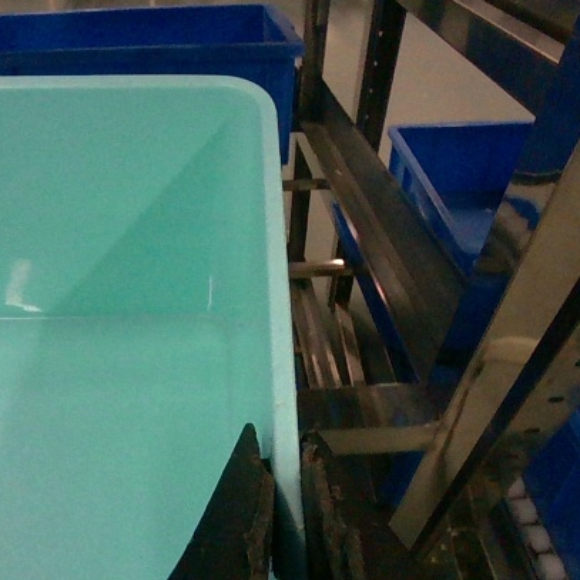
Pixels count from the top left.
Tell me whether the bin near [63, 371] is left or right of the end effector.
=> left
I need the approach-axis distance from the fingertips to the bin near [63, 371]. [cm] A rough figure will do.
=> about 9 cm
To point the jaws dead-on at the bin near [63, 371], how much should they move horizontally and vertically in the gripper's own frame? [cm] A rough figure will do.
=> 7 cm left, 5 cm down
